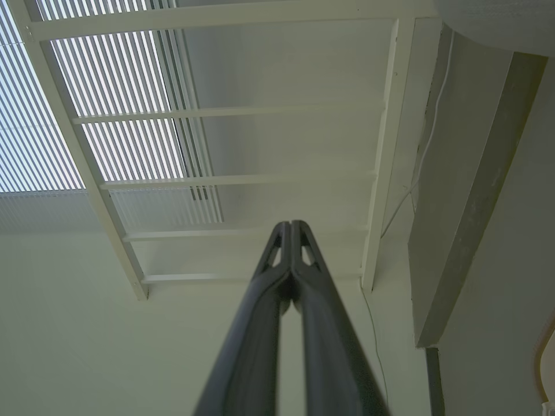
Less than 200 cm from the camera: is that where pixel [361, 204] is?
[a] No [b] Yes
b
